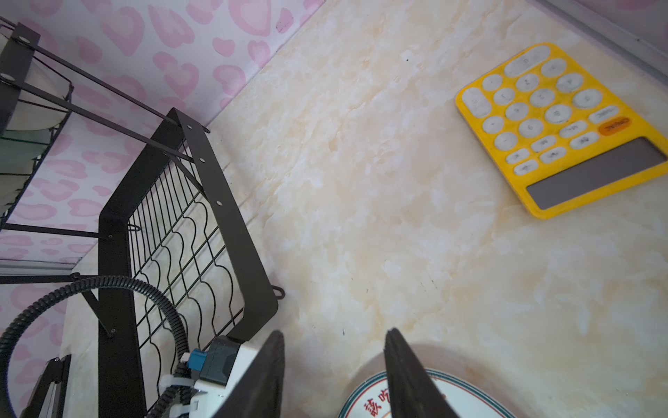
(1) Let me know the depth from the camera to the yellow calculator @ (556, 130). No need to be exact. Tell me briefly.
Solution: Roughly 187 mm from the viewpoint.
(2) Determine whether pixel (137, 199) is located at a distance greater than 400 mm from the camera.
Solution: yes
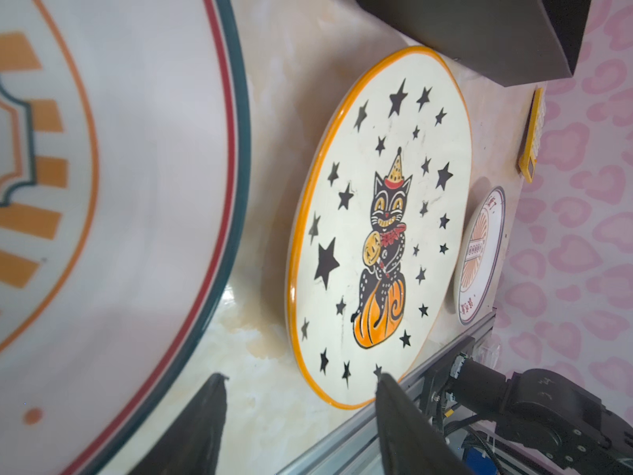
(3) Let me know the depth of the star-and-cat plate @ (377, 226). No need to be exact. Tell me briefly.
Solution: Roughly 186 mm from the viewpoint.
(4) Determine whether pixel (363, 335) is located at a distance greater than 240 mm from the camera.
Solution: no
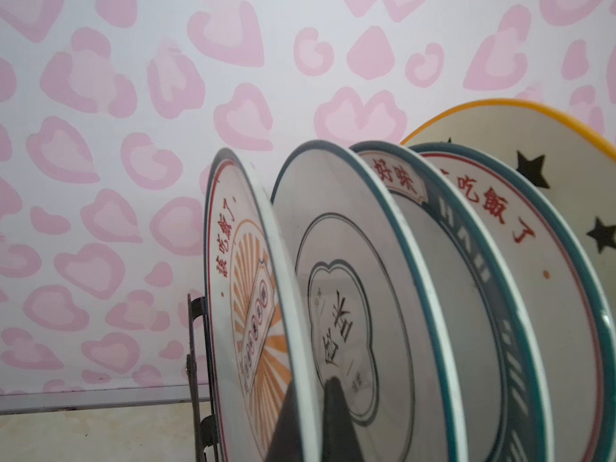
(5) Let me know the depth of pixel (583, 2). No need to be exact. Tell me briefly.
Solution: Roughly 293 mm from the viewpoint.
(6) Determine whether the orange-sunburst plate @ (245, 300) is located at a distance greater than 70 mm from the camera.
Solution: yes
